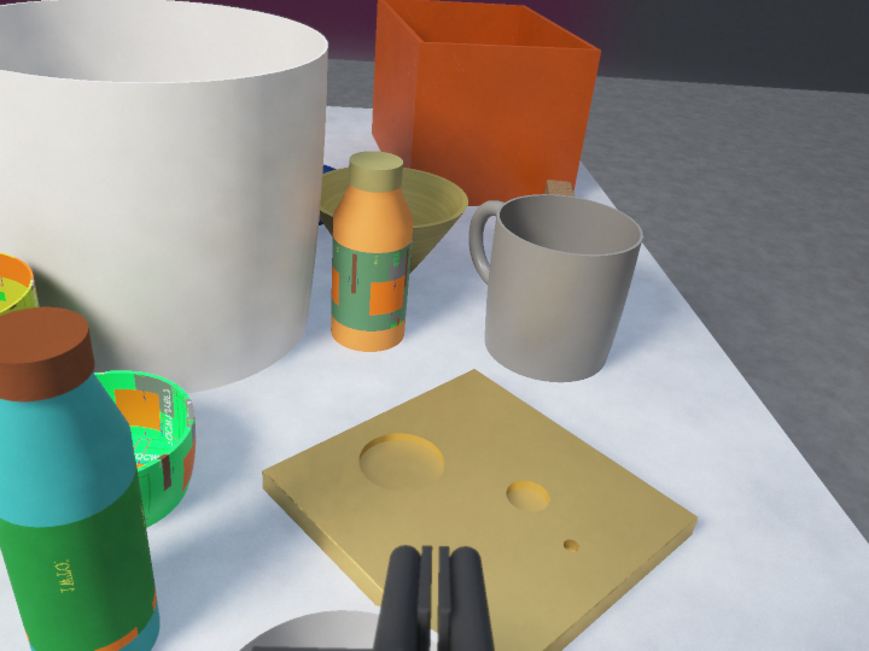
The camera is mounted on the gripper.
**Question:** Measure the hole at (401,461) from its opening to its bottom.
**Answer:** 4 mm

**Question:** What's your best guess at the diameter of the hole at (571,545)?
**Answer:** 7 mm

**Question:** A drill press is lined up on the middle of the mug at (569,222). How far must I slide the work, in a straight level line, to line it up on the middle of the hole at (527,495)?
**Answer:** 151 mm

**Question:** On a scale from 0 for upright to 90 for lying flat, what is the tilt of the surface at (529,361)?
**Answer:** 5 degrees

